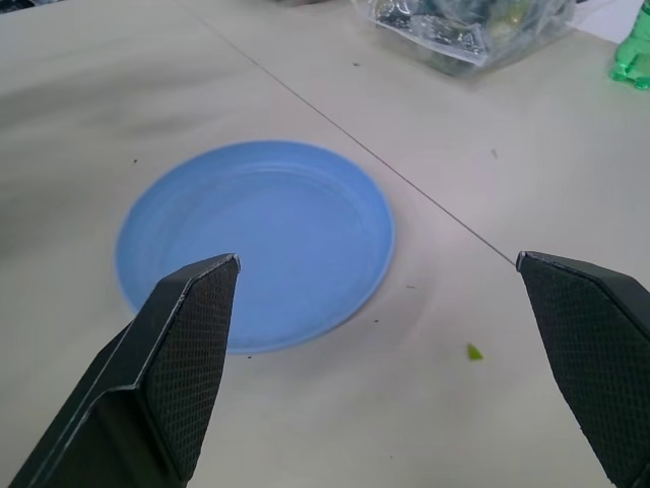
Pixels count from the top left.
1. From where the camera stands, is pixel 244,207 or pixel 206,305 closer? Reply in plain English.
That would be pixel 206,305.
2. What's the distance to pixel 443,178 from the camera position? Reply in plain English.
The depth is 36.2 cm.
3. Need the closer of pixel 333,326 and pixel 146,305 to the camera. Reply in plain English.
Pixel 146,305.
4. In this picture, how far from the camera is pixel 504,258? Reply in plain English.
It's about 29.9 cm away.
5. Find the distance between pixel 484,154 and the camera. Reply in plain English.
Its depth is about 38.6 cm.
